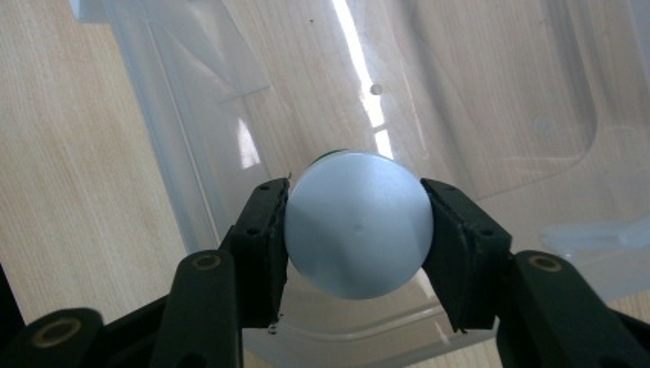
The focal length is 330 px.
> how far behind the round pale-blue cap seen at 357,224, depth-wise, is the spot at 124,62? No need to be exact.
3 inches.
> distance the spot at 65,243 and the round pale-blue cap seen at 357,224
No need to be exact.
7 inches.
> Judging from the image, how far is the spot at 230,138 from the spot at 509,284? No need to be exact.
6 inches.
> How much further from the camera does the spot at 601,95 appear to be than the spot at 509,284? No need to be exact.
4 inches.
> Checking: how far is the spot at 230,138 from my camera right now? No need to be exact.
7 inches.
